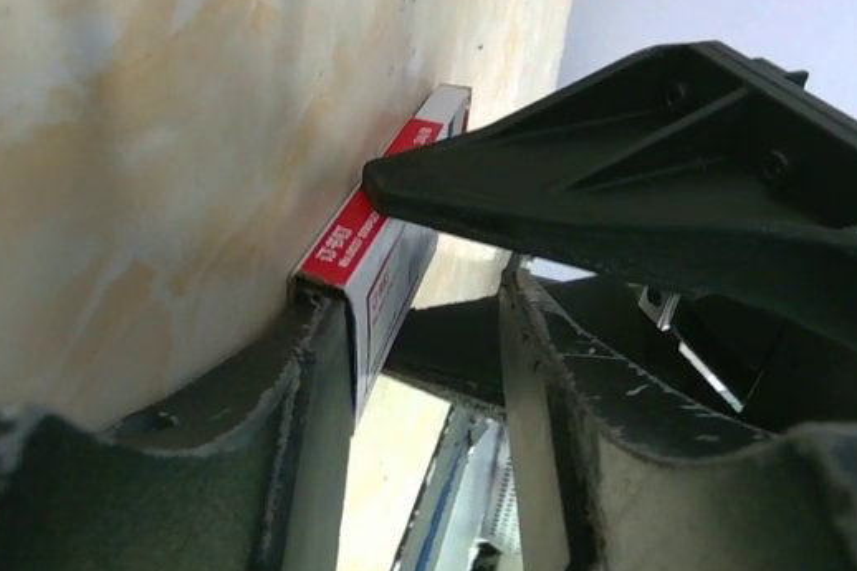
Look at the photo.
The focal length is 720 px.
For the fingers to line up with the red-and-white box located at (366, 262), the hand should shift 0.011 m to the left.
